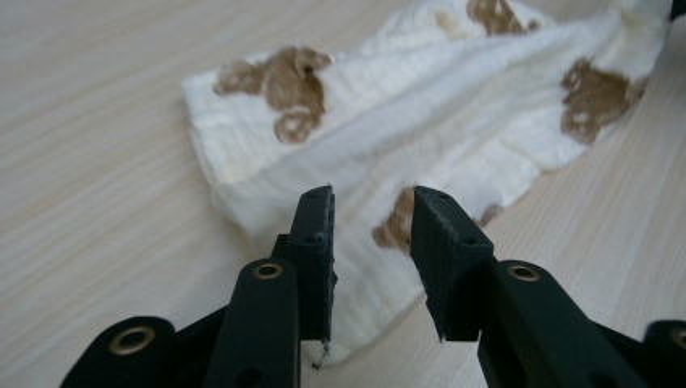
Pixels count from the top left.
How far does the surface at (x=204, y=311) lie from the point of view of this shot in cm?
approx. 13.7 centimeters
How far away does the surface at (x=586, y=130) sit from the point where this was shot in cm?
approx. 20.5 centimeters
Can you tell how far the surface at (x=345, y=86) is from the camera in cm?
approx. 18.5 centimeters
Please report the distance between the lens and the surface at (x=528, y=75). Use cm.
approx. 20.8 centimeters
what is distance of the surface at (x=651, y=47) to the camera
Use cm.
approx. 24.4 centimeters
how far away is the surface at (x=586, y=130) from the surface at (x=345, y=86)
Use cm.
approx. 14.5 centimeters
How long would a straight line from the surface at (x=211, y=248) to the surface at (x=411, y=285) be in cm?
approx. 8.7 centimeters
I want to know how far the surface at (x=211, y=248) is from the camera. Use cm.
approx. 15.0 centimeters
